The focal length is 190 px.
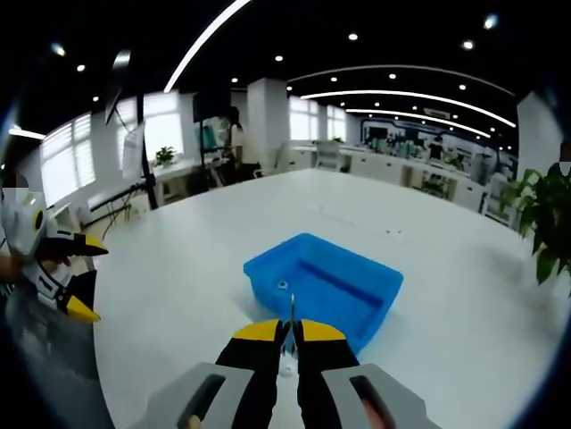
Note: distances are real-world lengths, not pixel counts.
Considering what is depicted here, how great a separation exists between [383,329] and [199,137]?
1.99 m

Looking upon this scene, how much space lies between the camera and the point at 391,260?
0.30m

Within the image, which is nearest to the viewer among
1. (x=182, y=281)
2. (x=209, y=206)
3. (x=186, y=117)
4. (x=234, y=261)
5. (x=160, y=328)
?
(x=160, y=328)

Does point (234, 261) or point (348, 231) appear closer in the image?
point (234, 261)

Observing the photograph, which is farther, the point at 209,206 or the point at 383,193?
the point at 383,193

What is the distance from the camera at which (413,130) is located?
3893 mm

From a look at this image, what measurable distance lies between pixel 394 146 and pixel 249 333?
5752 millimetres

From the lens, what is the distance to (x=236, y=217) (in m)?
0.49

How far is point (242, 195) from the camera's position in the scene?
663 millimetres

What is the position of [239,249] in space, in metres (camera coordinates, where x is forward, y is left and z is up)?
(0.353, 0.092, -0.037)

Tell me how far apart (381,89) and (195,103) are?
4.18m

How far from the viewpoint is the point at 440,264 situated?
0.913 ft

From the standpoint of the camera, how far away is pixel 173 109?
3.02 meters

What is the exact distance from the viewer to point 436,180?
287.7 centimetres

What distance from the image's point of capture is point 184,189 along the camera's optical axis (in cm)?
265.6

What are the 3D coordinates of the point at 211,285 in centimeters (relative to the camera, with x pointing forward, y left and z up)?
(26.3, 11.7, -8.4)

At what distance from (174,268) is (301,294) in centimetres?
23.1
